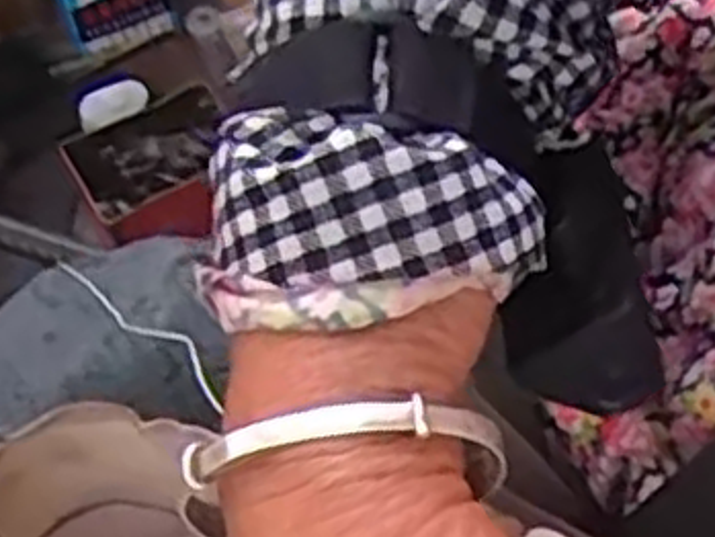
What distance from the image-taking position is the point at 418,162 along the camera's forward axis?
233 millimetres

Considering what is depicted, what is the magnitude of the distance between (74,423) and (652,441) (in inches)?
5.72

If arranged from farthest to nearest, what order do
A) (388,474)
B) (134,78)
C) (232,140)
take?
(134,78)
(232,140)
(388,474)

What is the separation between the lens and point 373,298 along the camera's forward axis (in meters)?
0.230

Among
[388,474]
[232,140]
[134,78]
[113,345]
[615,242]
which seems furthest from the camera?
[134,78]

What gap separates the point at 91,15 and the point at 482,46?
0.588 meters

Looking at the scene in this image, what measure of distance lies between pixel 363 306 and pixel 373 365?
11 millimetres

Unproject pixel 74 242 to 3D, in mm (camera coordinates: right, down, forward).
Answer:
(-178, -16, 795)

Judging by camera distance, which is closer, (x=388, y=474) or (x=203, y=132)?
(x=388, y=474)

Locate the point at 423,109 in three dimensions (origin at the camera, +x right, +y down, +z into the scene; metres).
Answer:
(0.013, -0.031, 0.249)

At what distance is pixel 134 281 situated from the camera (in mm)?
402

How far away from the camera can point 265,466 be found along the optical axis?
0.223 meters

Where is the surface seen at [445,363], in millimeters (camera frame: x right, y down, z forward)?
(17, 18, 237)

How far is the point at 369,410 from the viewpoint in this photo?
22.2 centimetres

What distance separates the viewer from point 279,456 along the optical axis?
22.1cm

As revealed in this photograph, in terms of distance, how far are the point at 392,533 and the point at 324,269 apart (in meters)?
0.051

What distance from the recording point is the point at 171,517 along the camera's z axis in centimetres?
35.9

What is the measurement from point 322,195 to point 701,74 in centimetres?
15.8

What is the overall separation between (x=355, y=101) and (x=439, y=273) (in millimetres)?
41

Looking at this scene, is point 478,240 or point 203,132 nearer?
point 478,240

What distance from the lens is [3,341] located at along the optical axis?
0.400 meters

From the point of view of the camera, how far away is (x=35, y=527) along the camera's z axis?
0.345m

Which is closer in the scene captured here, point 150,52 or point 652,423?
point 652,423
